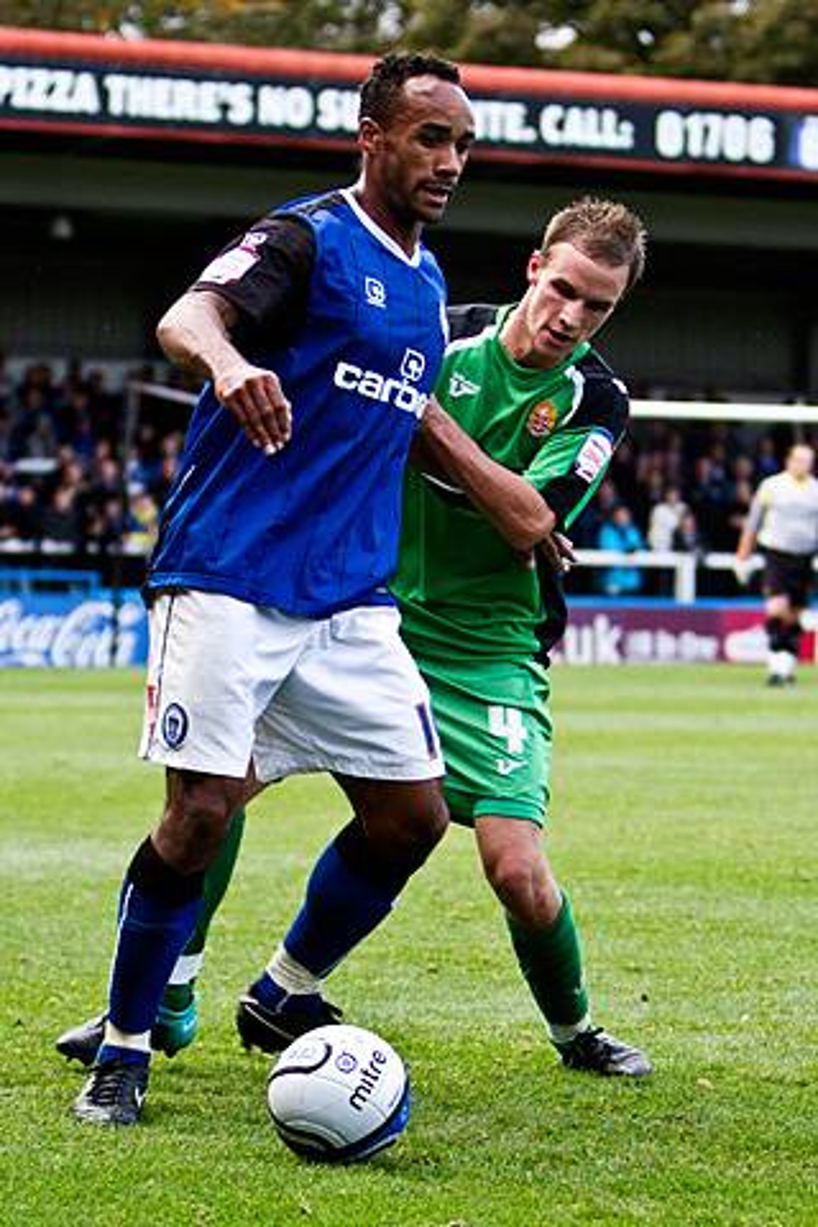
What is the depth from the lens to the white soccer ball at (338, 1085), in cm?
518.8
